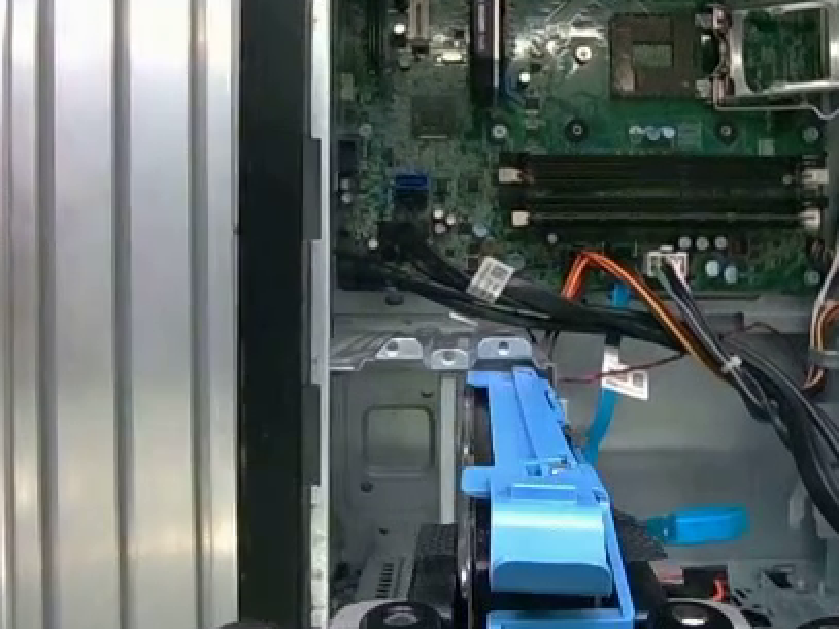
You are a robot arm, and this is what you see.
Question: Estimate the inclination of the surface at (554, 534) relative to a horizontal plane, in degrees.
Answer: 66°

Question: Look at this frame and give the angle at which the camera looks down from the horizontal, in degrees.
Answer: 85°

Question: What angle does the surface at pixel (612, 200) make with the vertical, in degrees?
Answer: 78°

